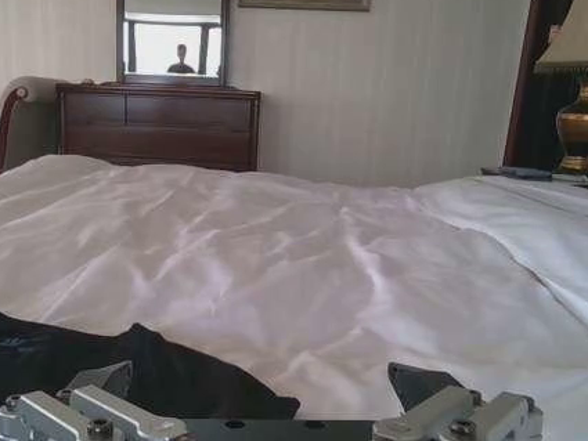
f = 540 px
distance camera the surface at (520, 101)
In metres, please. 3.383 m
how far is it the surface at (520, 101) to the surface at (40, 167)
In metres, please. 2.900 m
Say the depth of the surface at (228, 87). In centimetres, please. 327.1 cm
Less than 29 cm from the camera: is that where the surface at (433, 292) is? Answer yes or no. No
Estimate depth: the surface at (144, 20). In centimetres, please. 327.2 cm
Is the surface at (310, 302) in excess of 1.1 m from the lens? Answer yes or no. No
